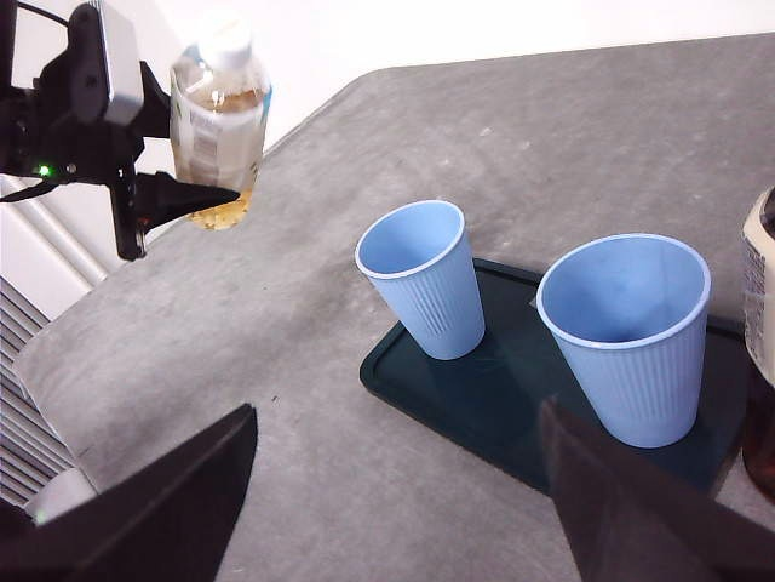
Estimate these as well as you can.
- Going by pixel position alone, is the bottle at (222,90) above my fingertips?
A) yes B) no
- A
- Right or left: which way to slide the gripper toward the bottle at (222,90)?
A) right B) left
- B
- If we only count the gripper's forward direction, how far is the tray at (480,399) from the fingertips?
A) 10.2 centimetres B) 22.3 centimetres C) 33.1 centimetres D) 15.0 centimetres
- B
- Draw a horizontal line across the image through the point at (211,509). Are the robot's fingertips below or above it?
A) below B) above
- B
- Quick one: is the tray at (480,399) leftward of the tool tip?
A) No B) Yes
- A
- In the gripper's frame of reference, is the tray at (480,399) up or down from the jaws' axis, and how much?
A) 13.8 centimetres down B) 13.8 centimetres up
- A
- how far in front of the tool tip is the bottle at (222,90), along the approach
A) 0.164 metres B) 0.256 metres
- B
